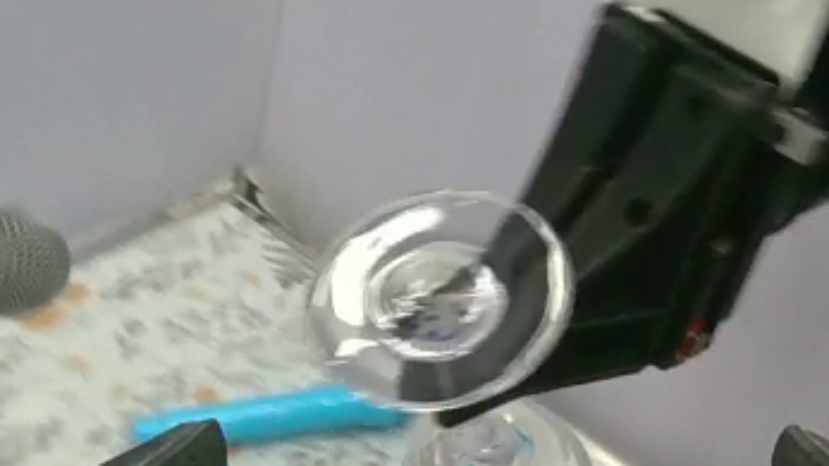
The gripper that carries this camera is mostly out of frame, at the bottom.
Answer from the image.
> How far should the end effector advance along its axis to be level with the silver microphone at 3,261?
I'd say 21.4 cm.
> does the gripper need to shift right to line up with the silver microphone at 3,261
Nope.
